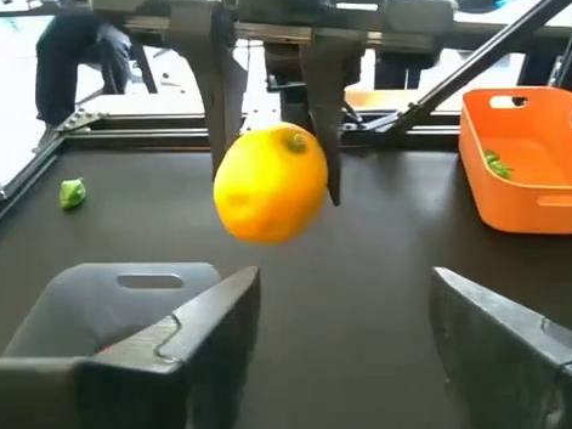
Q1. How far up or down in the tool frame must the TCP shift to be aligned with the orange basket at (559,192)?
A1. down by 4.9 cm

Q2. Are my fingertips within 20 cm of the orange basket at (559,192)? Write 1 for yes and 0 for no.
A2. 0

